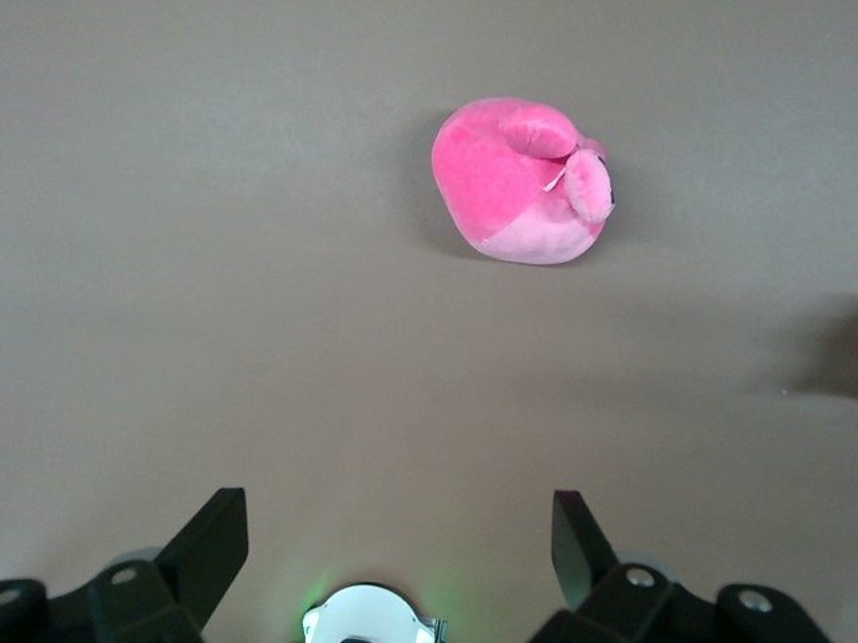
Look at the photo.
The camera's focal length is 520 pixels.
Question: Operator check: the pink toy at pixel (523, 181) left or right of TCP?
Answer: right

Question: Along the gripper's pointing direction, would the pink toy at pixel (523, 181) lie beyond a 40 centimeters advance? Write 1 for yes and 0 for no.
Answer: 0

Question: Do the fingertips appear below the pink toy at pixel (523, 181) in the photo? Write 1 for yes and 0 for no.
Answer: 1

